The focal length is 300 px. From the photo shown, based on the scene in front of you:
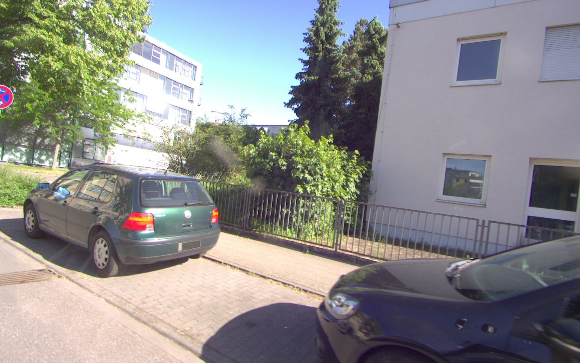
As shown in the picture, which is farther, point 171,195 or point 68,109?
point 68,109

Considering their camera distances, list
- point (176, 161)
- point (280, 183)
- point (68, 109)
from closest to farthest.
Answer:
point (280, 183)
point (176, 161)
point (68, 109)

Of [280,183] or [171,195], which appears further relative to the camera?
[280,183]

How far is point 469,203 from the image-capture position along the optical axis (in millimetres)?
9296

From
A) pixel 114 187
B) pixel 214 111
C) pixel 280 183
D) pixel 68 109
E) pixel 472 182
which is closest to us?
pixel 114 187

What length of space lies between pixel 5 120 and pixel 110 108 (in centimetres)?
805

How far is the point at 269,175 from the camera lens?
7464 millimetres

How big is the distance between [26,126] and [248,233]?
1267 inches

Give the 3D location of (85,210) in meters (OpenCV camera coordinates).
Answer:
(-2.88, 0.29, 4.18)

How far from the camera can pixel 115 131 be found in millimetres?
33339

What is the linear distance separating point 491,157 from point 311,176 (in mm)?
5932

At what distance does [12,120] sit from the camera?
25.6m

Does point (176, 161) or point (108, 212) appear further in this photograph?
point (176, 161)

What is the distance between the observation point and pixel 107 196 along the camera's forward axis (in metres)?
4.74

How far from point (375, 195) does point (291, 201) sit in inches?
194

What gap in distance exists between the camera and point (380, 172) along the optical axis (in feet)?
35.2

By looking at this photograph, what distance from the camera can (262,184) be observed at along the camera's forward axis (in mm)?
7928

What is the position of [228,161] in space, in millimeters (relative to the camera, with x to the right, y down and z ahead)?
(-4229, -1805, 19951)

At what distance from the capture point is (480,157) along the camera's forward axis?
366 inches

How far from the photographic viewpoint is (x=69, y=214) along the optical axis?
172 inches

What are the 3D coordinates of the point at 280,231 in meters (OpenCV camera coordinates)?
(-0.26, 0.98, 7.32)

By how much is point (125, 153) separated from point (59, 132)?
10.1 meters

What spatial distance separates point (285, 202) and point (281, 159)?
1.03 metres
